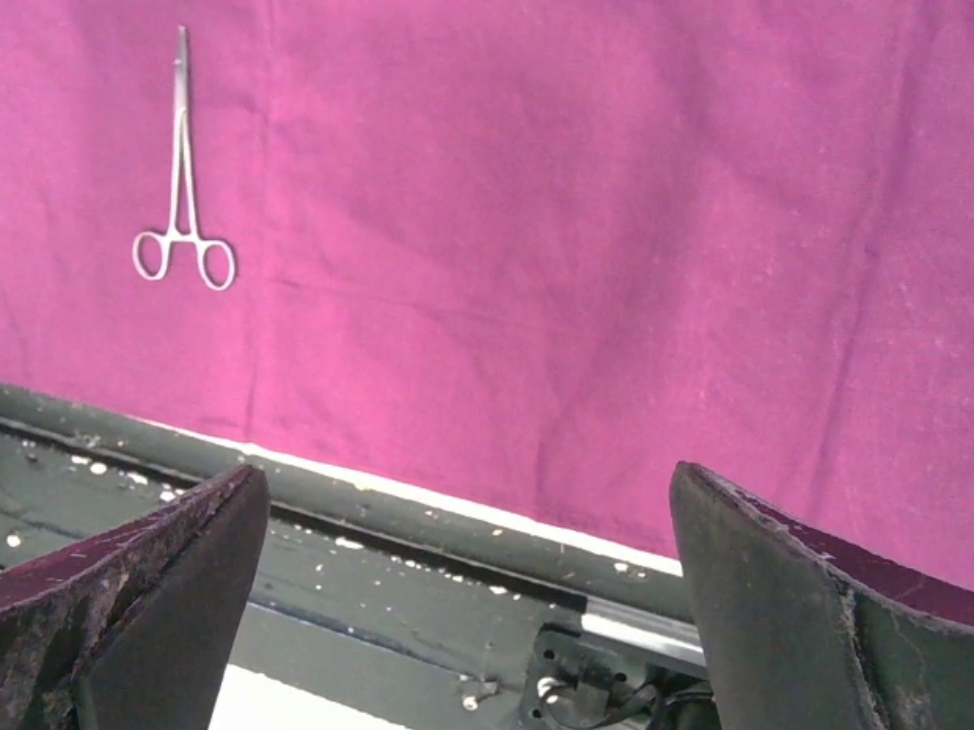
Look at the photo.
<question>Along the gripper's forward direction, how far do the fingertips have left to the scissors? Answer in inches.</question>
<answer>about 10.3 inches</answer>
<question>Sideways, where's the scissors compared to the fingertips? Answer in inches.</question>
<answer>left 6.6 inches</answer>
